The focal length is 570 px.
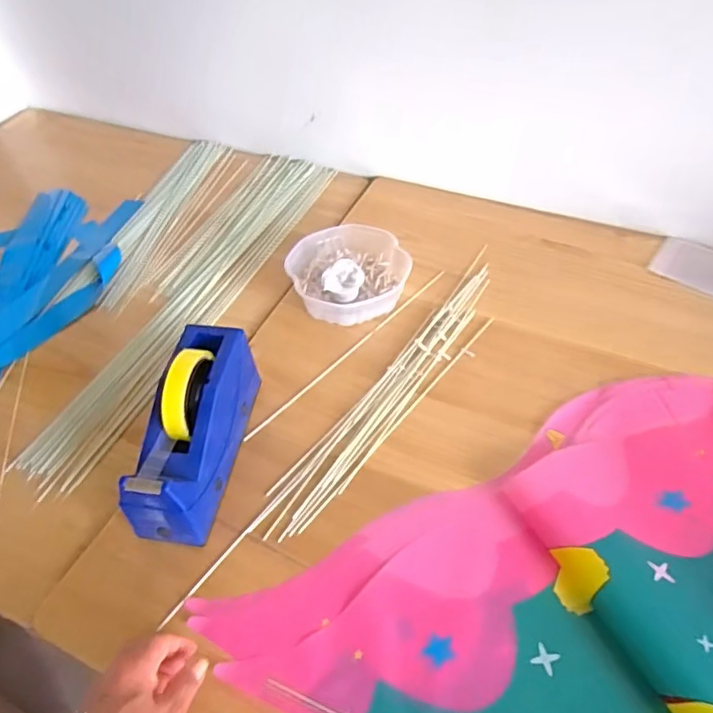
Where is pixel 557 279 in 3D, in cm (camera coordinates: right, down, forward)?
(26.9, -10.3, 76.0)

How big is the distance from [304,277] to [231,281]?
111 mm

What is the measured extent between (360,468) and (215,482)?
0.145 m

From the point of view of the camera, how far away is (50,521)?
0.564 metres

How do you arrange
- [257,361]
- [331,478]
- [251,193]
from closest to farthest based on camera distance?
[331,478] → [257,361] → [251,193]

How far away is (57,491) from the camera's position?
0.587 m

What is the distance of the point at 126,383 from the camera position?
0.680m

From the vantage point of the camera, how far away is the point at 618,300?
717mm

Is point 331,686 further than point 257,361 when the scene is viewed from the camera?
No

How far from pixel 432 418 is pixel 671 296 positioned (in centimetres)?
35.7

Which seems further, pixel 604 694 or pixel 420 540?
pixel 420 540

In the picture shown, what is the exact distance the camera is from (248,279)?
0.811 m

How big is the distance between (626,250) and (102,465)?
2.399ft

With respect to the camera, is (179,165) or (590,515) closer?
(590,515)

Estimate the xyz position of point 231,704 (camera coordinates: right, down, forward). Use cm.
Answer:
(-9.8, 27.2, 44.3)

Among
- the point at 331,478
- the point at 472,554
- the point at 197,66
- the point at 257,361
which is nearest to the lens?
the point at 472,554

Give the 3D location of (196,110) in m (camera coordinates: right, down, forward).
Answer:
(-0.351, -0.538, 1.243)

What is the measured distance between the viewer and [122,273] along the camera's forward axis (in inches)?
31.80

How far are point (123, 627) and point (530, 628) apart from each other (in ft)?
1.135

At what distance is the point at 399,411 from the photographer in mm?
627

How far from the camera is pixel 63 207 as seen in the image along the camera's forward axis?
937 mm

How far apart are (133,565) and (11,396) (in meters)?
0.289

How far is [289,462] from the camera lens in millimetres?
599
